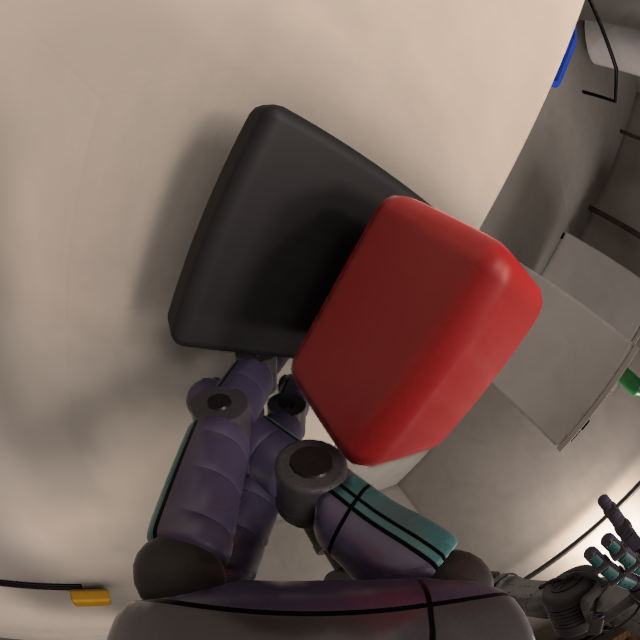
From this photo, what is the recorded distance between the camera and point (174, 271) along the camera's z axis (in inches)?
2.93

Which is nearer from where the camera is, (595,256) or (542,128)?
(542,128)

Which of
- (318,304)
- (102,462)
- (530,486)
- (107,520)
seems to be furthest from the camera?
(530,486)

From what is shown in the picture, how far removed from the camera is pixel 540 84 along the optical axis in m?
0.092

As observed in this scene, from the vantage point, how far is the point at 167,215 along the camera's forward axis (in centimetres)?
6.6

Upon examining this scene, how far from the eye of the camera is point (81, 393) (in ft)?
0.254

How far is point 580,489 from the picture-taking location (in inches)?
78.17

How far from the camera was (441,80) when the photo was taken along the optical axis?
0.247ft

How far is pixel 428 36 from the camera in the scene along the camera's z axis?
64mm

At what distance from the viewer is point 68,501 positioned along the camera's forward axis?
3.83 inches

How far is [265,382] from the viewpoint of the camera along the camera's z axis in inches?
2.82

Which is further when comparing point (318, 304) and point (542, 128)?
point (542, 128)

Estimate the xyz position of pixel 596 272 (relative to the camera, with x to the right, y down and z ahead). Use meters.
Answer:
(2.120, -0.364, 1.833)

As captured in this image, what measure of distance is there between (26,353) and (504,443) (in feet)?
11.386

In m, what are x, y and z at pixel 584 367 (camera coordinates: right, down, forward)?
(1.392, 0.250, 1.297)

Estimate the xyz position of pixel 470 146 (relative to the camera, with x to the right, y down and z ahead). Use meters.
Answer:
(0.054, -0.062, 0.096)

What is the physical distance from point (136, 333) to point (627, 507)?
353.5 centimetres

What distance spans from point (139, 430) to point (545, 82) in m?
0.220

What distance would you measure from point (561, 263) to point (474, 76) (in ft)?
9.078

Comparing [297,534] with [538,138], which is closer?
[538,138]

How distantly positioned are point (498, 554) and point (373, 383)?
383.9 centimetres

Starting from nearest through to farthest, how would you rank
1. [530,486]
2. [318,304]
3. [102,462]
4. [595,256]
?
[318,304], [102,462], [595,256], [530,486]

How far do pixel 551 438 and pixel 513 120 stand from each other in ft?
6.156
